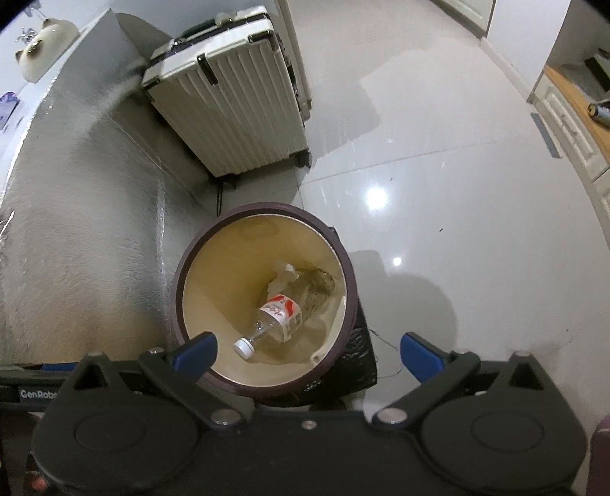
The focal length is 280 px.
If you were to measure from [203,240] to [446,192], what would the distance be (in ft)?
2.623

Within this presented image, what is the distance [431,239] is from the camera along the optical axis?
0.828m

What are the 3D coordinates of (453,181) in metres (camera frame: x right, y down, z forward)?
(0.490, -0.288, 0.859)

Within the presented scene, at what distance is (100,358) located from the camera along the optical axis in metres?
0.069

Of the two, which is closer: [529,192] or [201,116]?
[201,116]

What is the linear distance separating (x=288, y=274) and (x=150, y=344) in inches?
11.38

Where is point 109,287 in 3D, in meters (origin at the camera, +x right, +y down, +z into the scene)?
(-0.317, 0.036, 0.364)

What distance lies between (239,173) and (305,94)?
39.8 centimetres

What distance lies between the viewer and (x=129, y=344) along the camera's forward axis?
0.373m

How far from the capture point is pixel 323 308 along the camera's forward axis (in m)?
0.505

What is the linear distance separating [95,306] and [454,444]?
0.442 meters

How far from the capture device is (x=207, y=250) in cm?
39.5

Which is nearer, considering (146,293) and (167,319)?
(146,293)

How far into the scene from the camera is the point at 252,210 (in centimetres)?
37.5

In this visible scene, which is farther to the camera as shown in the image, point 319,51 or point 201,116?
point 319,51

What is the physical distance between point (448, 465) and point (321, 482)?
23 mm

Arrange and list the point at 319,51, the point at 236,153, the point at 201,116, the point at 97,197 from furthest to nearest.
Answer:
the point at 319,51
the point at 236,153
the point at 201,116
the point at 97,197

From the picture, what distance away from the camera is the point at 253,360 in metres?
0.440

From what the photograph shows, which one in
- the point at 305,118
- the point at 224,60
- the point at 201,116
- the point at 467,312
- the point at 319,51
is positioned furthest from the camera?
the point at 319,51

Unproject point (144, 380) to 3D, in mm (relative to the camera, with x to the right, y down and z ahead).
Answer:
(-54, 38, 75)

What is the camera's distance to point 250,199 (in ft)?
3.165

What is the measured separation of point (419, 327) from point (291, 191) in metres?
0.606

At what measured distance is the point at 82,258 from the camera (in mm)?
315
